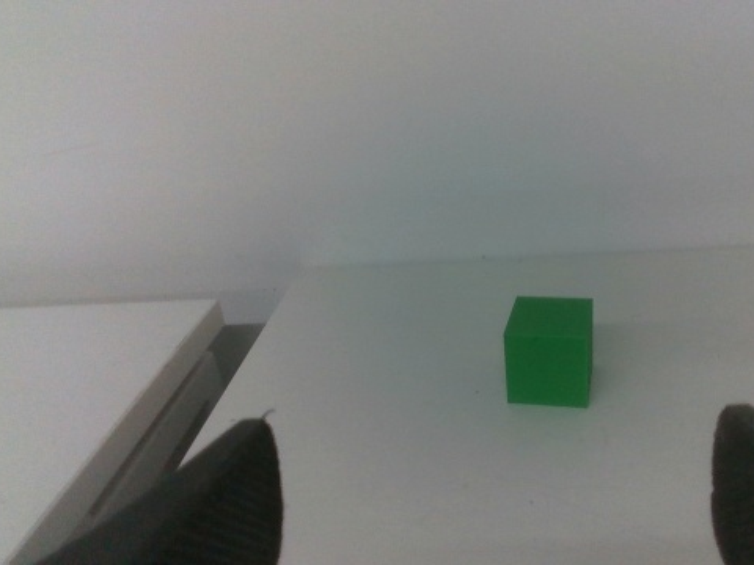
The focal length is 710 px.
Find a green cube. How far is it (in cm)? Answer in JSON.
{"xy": [550, 349], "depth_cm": 42.9}
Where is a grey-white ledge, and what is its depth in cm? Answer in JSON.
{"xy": [80, 377], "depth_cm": 51.4}
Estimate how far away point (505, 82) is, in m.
0.595
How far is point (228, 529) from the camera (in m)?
0.096
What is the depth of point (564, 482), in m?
0.385
